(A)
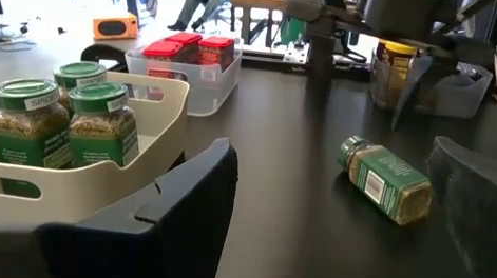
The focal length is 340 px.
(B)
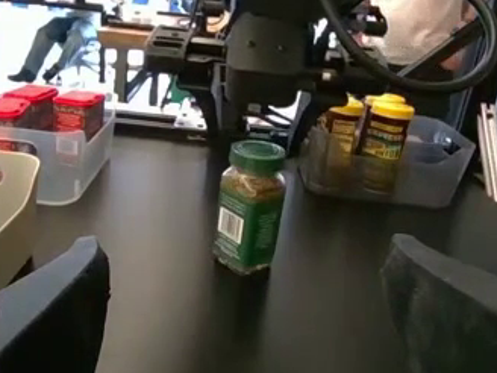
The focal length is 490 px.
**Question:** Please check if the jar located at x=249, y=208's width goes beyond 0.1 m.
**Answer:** no

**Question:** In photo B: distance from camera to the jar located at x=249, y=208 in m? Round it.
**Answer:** 0.40

